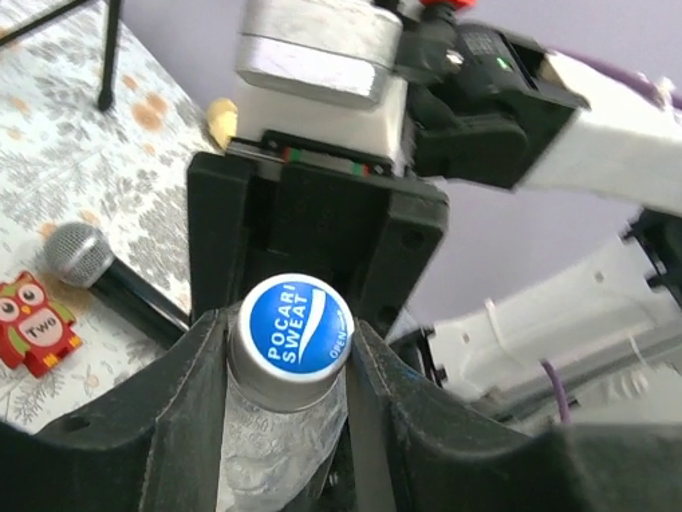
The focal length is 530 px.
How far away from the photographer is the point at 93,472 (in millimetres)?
48

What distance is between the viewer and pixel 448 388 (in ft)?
1.594

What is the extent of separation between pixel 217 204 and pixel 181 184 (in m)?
0.443

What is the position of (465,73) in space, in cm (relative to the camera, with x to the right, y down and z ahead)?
(5.9, -8.8, 25.9)

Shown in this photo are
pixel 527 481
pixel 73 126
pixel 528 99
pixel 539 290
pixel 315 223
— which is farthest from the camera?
pixel 73 126

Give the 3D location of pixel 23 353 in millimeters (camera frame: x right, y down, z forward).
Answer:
(-216, 66, 337)

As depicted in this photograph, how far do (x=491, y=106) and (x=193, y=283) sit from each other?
6.16 inches

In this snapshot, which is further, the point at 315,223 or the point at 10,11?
the point at 10,11

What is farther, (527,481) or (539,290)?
(539,290)

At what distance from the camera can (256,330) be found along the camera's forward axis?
0.410 ft

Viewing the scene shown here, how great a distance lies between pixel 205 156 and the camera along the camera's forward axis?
6.99 inches

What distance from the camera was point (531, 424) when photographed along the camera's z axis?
853 millimetres

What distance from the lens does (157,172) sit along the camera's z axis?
573mm

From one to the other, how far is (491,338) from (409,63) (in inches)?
14.58

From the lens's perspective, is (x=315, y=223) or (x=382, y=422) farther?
(x=315, y=223)

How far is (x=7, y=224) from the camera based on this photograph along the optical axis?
39.8 cm

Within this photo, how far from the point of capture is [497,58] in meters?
0.262

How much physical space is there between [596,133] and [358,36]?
0.184 meters

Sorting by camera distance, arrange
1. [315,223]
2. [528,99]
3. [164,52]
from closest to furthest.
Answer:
[315,223]
[528,99]
[164,52]

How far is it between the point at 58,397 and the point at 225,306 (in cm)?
24.2

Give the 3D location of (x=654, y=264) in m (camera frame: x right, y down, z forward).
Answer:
(0.237, 0.007, 0.417)

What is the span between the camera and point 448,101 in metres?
0.256
